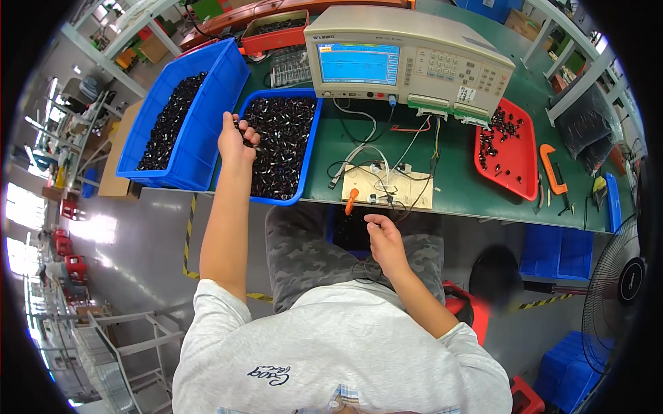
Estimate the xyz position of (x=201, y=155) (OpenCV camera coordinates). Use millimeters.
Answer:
(-335, -140, 466)

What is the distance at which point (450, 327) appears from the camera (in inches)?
13.94

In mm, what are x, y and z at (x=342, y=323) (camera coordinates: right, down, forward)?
(24, 216, 359)

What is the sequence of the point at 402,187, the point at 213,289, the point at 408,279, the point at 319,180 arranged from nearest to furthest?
the point at 213,289 → the point at 408,279 → the point at 402,187 → the point at 319,180

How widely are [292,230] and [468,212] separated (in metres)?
0.516

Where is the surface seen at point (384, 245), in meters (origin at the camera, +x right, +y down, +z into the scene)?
(0.108, 0.071, 0.405)

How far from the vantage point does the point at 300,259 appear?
2.003 feet

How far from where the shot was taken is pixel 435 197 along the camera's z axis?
0.445 meters

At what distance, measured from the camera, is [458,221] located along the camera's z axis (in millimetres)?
1081

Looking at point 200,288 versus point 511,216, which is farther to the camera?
point 511,216

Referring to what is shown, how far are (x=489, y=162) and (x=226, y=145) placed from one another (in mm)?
625

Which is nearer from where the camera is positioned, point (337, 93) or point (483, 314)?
point (337, 93)

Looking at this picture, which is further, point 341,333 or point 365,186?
point 365,186

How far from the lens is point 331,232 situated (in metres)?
1.148

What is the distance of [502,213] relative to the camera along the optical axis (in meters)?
0.411

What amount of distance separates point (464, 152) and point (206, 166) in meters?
0.685

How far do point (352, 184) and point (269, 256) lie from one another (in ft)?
1.247

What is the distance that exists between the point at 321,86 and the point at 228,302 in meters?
0.452

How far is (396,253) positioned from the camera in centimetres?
40.1

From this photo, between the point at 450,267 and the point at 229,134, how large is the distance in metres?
1.259

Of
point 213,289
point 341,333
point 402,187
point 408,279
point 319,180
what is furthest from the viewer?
point 319,180

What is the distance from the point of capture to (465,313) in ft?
1.855

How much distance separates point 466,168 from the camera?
1.477ft
